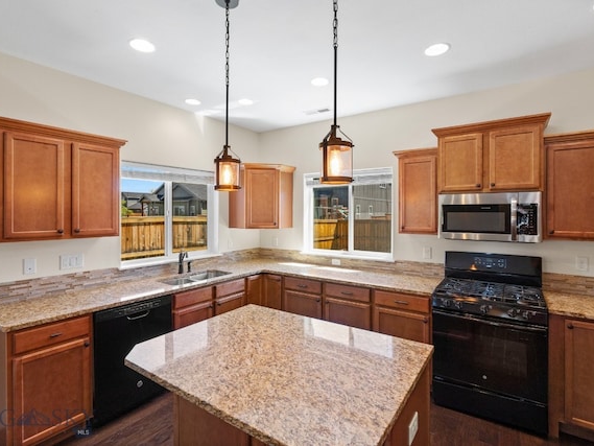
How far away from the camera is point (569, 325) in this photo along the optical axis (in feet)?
7.22

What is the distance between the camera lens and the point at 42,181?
2399 millimetres

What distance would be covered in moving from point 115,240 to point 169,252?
27.7 inches

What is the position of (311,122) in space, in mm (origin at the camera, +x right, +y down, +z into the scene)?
(196, -1320, 4232)

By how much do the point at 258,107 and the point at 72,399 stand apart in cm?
309

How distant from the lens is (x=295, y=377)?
1325mm

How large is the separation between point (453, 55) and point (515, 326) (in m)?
2.07

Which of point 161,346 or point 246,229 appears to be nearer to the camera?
point 161,346

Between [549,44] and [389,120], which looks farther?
[389,120]

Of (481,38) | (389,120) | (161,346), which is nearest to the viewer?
(161,346)

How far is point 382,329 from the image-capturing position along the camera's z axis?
2.98m

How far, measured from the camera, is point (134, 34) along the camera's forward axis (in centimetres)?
220

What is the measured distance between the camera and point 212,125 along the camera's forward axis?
4044 mm

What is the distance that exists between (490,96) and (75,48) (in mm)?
3539

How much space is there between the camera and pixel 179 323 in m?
2.92

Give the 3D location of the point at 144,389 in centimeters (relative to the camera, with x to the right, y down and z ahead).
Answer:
(-124, 135, 264)

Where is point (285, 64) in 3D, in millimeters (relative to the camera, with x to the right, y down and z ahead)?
(-91, -1287, 2610)

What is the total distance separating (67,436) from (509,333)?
129 inches

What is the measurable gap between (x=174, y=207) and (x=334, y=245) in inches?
80.4

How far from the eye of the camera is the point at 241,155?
4.51 m

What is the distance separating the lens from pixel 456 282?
298 cm

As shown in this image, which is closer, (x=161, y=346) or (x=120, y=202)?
(x=161, y=346)

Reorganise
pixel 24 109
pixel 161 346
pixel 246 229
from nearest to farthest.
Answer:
1. pixel 161 346
2. pixel 24 109
3. pixel 246 229
